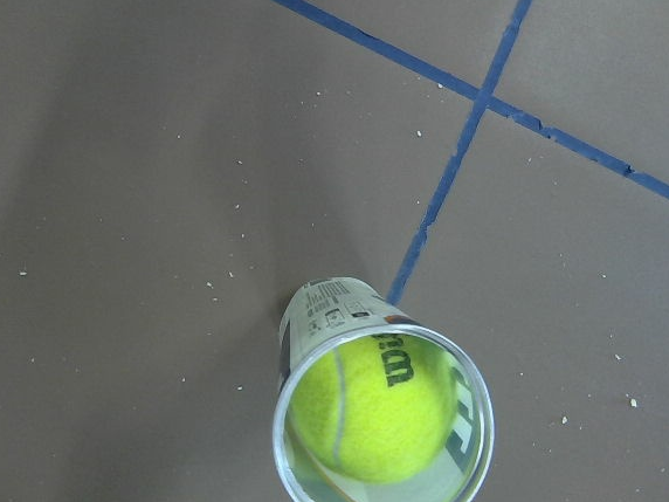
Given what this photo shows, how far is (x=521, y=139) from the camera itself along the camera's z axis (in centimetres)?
39.6

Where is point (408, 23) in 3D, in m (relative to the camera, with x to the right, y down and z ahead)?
(0.053, -0.162, 0.385)

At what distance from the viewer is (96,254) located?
0.37 m

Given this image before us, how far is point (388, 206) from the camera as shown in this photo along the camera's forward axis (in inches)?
15.35

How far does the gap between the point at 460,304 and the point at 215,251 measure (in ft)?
0.59

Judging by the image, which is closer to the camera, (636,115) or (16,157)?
(16,157)

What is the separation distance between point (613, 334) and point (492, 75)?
0.706 feet

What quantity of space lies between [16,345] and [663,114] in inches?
19.44

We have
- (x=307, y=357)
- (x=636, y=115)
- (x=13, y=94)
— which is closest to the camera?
(x=307, y=357)

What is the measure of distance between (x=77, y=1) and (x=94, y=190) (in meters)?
0.13

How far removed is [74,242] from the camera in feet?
1.22

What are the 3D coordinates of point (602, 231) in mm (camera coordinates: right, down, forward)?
(202, -15, 405)

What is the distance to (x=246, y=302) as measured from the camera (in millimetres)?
384

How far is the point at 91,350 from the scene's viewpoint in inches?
14.82

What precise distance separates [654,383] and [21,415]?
1.516 ft

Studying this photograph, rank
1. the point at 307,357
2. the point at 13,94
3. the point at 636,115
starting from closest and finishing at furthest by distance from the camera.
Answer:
1. the point at 307,357
2. the point at 13,94
3. the point at 636,115

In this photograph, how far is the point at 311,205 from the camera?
1.263ft

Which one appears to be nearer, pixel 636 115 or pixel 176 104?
pixel 176 104

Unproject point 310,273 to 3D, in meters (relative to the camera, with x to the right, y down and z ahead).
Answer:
(-0.017, 0.016, 0.387)

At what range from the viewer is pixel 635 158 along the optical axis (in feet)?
1.33

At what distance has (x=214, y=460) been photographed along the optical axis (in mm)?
389

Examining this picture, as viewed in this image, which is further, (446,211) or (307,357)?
(446,211)

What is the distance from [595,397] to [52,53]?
462mm
